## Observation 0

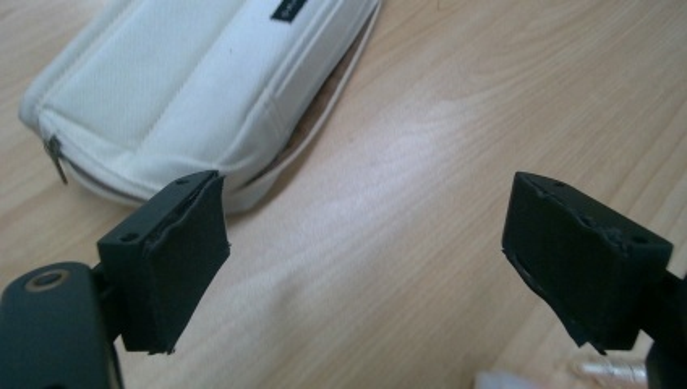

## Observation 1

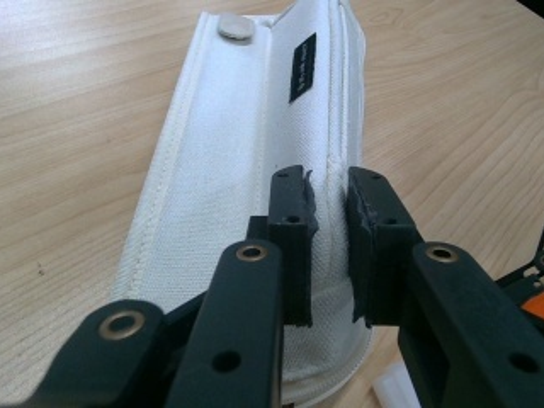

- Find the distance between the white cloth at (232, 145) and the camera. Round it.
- Roughly 8 in.
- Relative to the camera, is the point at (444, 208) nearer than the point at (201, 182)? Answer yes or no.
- no
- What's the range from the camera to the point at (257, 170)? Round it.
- 8 in or so.
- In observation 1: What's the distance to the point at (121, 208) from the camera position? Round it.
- Roughly 8 in.
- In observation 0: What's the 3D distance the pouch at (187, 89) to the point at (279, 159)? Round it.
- Somewhere around 2 in.
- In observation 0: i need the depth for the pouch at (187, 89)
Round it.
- The pouch at (187, 89) sits about 6 in away.
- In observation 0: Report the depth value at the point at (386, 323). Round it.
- Somewhere near 6 in.
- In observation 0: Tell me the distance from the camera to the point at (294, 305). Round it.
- Close to 6 in.
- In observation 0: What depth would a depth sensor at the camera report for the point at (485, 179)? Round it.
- I'd estimate 7 in.
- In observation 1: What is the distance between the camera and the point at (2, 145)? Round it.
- Roughly 8 in.
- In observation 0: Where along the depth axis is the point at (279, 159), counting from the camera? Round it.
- The depth is 7 in.
